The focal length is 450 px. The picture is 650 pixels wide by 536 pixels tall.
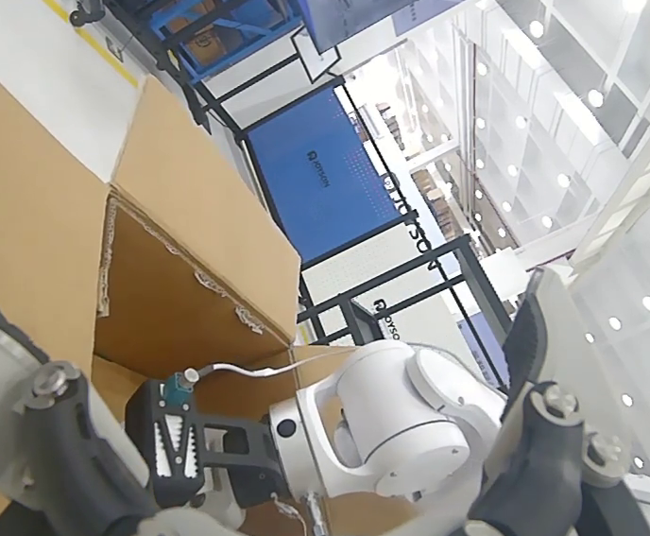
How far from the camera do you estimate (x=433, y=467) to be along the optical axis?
1.061 feet

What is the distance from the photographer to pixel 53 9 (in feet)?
6.342

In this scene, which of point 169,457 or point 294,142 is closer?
point 169,457

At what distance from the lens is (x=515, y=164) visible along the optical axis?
669.8 centimetres

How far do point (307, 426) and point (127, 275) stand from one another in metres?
0.189

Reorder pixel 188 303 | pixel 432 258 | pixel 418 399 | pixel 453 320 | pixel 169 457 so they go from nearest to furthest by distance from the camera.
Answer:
pixel 169 457
pixel 418 399
pixel 188 303
pixel 432 258
pixel 453 320

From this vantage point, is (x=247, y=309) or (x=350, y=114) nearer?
(x=247, y=309)

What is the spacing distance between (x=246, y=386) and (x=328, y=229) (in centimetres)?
302.3

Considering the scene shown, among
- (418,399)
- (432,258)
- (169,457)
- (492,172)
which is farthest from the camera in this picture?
(492,172)

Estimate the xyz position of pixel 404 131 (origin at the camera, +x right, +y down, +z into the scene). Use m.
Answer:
(1.157, -1.971, 6.517)

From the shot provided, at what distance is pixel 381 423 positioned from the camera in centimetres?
32.3

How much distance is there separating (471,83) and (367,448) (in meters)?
7.053

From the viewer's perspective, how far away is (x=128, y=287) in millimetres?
379

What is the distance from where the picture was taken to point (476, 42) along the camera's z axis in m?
6.316

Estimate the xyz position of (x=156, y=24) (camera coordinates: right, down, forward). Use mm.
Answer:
(-1037, -1498, 2672)

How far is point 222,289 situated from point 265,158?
11.591 ft

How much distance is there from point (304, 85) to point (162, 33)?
1.329m

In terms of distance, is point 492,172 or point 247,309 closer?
point 247,309

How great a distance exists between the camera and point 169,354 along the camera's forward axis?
483 millimetres

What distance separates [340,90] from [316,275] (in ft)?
5.247

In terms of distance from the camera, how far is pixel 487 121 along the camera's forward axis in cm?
656.9

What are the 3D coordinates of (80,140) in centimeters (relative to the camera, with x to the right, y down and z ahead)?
(-95.0, -49.6, 170.2)

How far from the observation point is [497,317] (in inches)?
41.91
